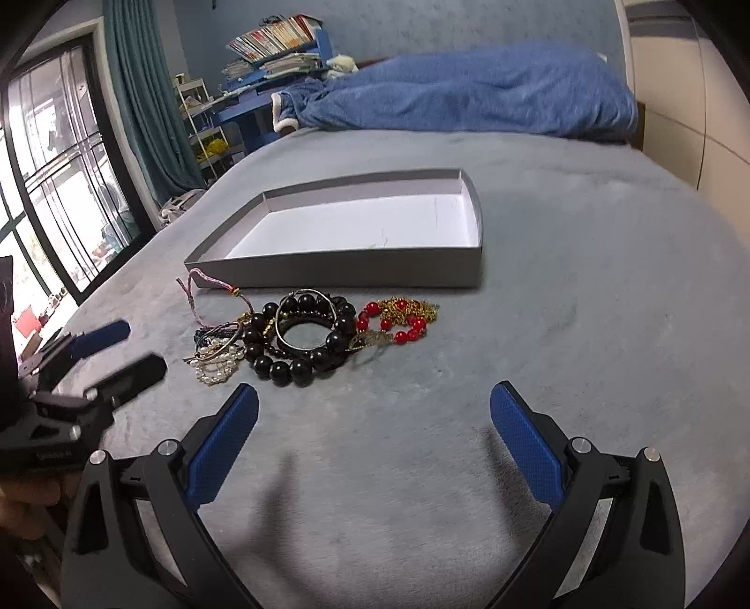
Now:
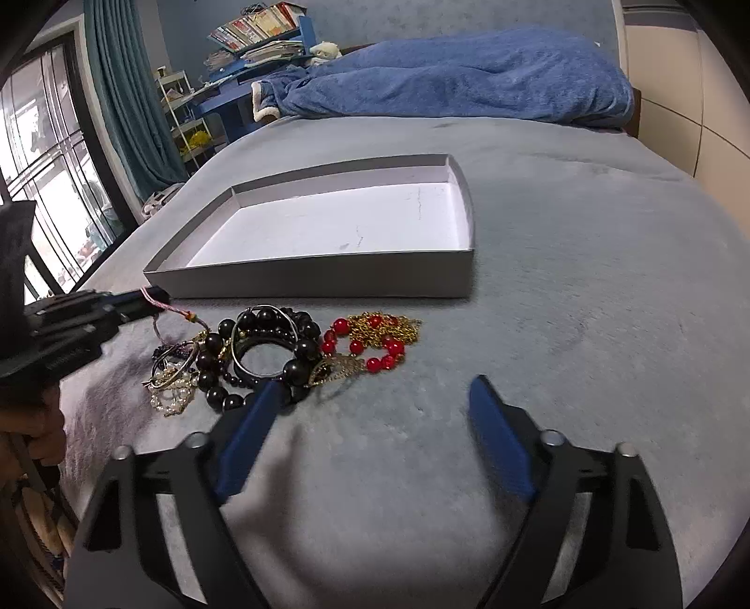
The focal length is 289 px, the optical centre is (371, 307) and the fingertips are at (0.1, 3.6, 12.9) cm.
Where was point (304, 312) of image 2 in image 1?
[341, 297]
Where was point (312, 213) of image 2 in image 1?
[340, 217]
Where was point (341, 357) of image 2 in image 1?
[373, 332]
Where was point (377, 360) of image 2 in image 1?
[404, 333]
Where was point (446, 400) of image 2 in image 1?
[460, 364]
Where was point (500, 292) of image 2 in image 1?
[505, 283]
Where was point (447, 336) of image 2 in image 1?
[461, 316]
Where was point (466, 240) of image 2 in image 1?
[476, 239]
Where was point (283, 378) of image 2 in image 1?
[325, 347]
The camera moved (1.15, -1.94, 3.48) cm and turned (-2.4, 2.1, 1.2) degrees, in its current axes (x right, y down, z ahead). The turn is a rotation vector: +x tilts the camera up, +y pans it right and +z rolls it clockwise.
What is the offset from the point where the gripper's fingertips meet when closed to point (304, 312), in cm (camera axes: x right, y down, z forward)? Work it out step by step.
Same point in image 1: (341, 297)
Lens distortion: small
Without the rotation = (341, 297) rotated by (2.4, -2.1, -1.2) degrees = (330, 286)
Parallax in x = 330 - 304 = 26 px
Pixels from centre = 330 - 371 = -41 px
Depth = (focal length × move right - pixels from centre × move ahead) / parallax = (289 × 1.15 - (-41) × 3.48) / 26 = (332.35 - (-142.68)) / 26 = 475.03 / 26 = 18.3 cm
Right of the camera = (x - centre x) × depth / focal length = (304 - 371) × 18.3 / 289 = -4.2 cm
Down from the camera = (y - centre y) × depth / focal length = (312 - 307) × 18.3 / 289 = 0.3 cm
From the fingertips = (right, down, depth) - fingertips = (-4.2, 0.3, 18.3) - (0.1, 3.6, 12.9) = (-4.3, -3.3, 5.4) cm
Between the fingers? no
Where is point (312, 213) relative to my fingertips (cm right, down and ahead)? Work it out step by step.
Same point in image 1: (340, 217)
Lens distortion: too large to triangulate
Depth by eye ≈ 29.7 cm
Right of the camera ≈ -6.3 cm
Down from the camera ≈ -10.2 cm
From the fingertips = (right, down, depth) - fingertips = (-6.3, -10.2, 29.7) - (0.1, 3.6, 12.9) = (-6.4, -13.8, 16.8) cm
Between the fingers? no
